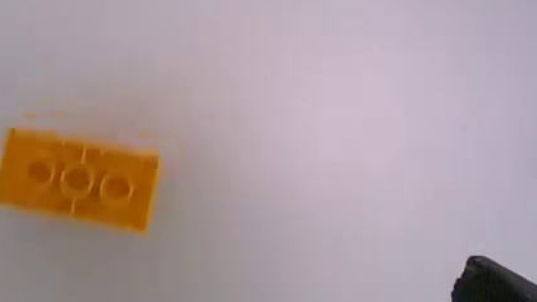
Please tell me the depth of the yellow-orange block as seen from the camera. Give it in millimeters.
~198 mm
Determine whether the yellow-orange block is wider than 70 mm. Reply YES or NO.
NO
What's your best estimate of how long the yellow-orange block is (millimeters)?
~62 mm
